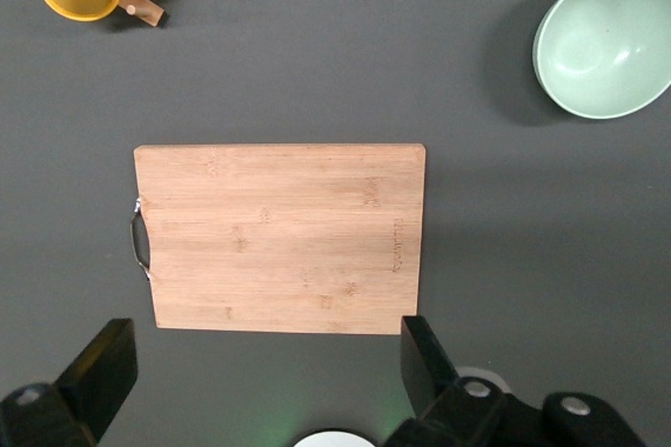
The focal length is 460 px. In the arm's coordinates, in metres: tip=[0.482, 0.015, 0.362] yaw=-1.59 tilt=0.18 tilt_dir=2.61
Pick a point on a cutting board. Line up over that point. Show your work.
Cutting board: at (283, 237)
Going straight down, the gripper lands at: (317, 152)
Error right in the picture ≈ -0.041 m
Error up in the picture ≈ -0.102 m
Picture right, in the arm's axes = (cos(yaw), sin(yaw)) = (cos(-1.59), sin(-1.59)) = (-0.019, -1.000)
Picture up, in the arm's axes = (-sin(yaw), cos(yaw)) = (1.000, -0.019)
Move = error right * picture right + error up * picture up = -0.041 * (-0.019, -1.000) + (-0.102) * (1.000, -0.019) = (-0.101, 0.043) m
New position = tip + move = (0.482, 0.015) + (-0.101, 0.043) = (0.381, 0.058) m
Length of the move = sqrt((-0.101)^2 + 0.043^2) = 0.110 m
Lined up before moving (within 0.02 m)? 0.110 >= 0.02, so no
